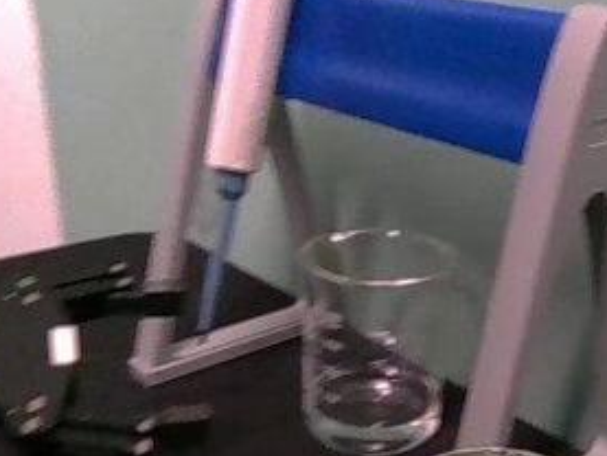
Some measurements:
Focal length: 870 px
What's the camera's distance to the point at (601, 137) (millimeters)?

Approximately 368 mm.

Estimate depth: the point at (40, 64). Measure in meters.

Around 1.047 m.

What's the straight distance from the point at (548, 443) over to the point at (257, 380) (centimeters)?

Straight line: 20.6 cm.

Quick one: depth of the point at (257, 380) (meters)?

Looks like 0.608 m.

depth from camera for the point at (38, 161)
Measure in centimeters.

108.0 cm or so.

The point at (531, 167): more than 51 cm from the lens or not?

no

